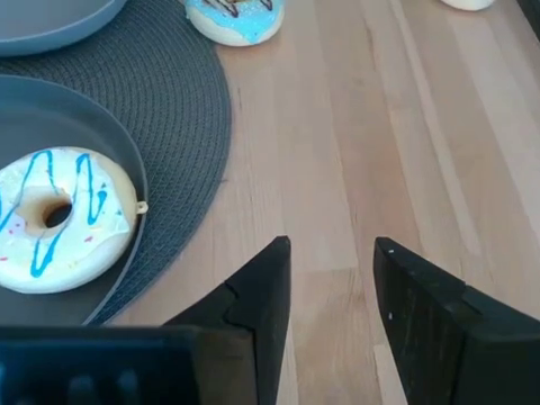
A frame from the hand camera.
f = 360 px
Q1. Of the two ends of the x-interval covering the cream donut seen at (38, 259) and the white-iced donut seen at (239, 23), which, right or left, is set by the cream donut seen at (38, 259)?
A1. left

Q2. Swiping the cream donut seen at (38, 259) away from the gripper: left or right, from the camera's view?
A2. left

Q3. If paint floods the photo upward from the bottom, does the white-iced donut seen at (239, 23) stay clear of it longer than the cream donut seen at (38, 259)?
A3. yes

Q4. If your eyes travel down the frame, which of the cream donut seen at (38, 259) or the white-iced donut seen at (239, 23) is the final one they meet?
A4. the cream donut

